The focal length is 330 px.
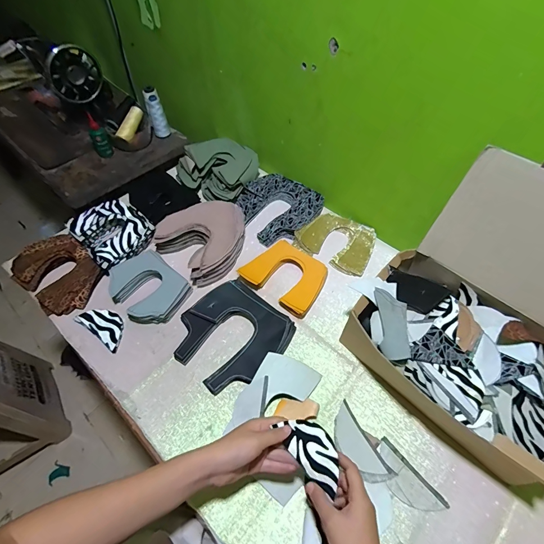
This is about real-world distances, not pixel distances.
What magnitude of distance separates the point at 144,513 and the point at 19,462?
1071 mm

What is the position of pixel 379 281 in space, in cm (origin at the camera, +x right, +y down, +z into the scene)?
(17.9, 1.6, 54.6)

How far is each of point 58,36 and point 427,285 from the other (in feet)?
3.965

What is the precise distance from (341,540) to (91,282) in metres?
0.601

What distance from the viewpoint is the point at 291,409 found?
521 mm

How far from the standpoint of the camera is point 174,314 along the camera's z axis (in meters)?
0.631

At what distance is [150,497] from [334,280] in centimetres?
47.3

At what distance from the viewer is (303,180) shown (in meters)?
0.807

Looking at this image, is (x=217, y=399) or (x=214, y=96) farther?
(x=214, y=96)

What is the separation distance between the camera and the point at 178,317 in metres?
0.628

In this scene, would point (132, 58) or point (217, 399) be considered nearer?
point (217, 399)

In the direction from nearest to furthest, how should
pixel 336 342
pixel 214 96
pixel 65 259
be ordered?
pixel 336 342 < pixel 65 259 < pixel 214 96

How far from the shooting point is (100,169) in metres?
0.904

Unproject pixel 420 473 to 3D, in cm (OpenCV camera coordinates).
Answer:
(21.5, 29.3, 47.4)

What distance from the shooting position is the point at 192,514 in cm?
46.7

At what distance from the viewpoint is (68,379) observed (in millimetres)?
1242

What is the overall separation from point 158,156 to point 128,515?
83.4 cm

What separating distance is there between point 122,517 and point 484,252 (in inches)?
23.24

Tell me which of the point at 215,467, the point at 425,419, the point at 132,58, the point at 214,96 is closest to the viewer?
the point at 215,467

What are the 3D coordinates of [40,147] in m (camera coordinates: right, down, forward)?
(-0.699, -0.375, 0.982)

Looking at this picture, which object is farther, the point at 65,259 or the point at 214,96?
the point at 214,96

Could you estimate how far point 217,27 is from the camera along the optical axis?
696 millimetres

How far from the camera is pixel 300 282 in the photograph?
2.127ft
